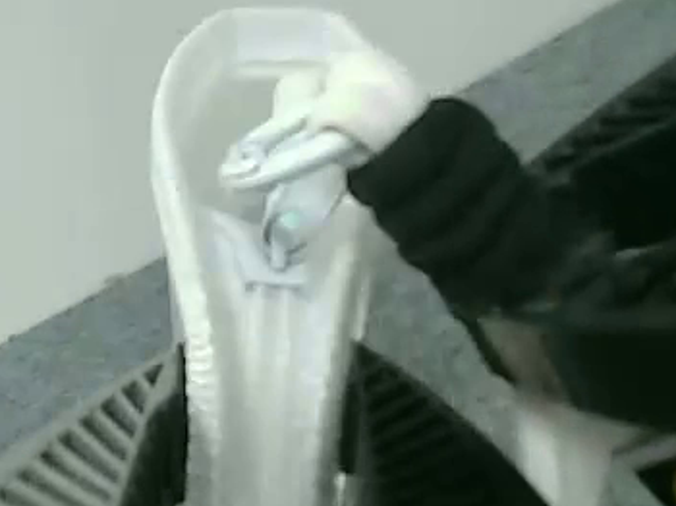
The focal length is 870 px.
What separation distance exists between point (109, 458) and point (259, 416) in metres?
0.032

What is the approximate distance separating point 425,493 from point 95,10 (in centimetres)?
41.7

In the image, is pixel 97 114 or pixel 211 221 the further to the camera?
pixel 97 114

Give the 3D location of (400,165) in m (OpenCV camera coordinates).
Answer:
(0.008, -0.011, 0.111)

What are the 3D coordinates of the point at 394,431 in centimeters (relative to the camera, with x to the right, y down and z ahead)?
(0.7, 2.3, 11.4)

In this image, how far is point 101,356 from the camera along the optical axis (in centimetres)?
40.6

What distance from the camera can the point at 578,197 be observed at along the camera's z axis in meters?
0.110

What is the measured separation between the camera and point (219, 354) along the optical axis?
0.434 ft

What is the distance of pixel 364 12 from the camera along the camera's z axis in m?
0.565

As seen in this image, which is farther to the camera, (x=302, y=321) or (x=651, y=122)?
(x=302, y=321)

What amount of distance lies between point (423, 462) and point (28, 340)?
1.192 ft

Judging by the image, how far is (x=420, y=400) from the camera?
12.1cm

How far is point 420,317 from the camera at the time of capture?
0.379 m

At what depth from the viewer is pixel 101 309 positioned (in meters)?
0.436

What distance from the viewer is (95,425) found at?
0.113 metres

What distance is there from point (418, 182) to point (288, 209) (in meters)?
0.029

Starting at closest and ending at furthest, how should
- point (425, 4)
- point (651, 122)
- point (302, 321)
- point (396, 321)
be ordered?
point (651, 122) < point (302, 321) < point (396, 321) < point (425, 4)

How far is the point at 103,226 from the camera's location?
1.580 ft

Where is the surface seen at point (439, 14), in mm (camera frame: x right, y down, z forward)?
(69, -162, 594)

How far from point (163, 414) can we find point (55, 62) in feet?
1.240

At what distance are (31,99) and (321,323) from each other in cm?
36.4

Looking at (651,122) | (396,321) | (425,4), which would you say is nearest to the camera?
(651,122)

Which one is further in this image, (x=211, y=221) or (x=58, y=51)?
(x=58, y=51)
